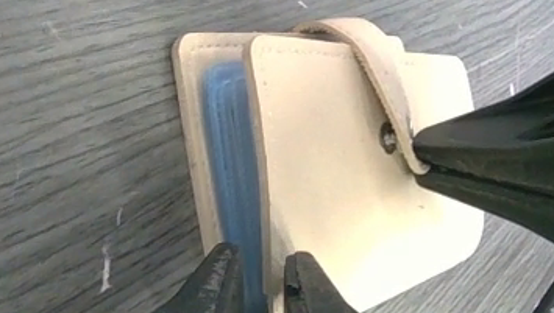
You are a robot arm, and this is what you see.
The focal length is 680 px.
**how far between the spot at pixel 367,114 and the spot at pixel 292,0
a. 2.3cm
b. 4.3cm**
b

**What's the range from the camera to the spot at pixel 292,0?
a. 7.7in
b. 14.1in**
a

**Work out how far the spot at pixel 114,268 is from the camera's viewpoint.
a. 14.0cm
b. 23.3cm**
a

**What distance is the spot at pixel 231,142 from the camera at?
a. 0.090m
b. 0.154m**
b

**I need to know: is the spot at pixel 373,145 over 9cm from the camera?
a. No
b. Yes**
b

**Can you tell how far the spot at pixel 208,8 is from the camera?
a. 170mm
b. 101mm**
a

